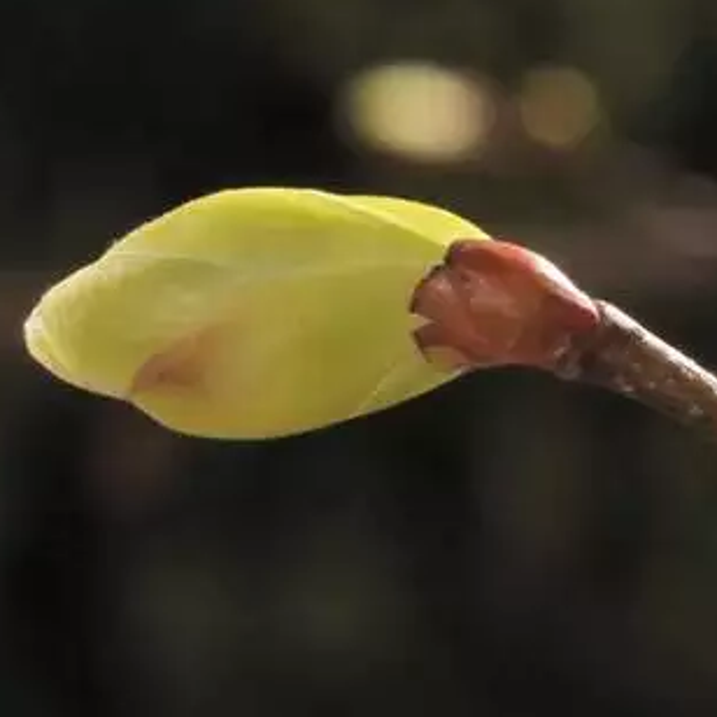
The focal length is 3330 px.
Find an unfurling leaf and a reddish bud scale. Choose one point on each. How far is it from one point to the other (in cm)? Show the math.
Unfurling leaf: at (254, 310), depth ≈ 9.9 cm
Reddish bud scale: at (499, 308), depth ≈ 9.9 cm
Gap across the image ≈ 0.7 cm
Depth gap = 9.9 - 9.9 = 0.0 cm
Straight-line distance = √(gap across the image² + depth gap²) = √(0.7² + 0.0²) = 0.7 cm
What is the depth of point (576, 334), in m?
0.10
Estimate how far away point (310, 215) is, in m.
0.10
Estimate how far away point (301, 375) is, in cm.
9.9
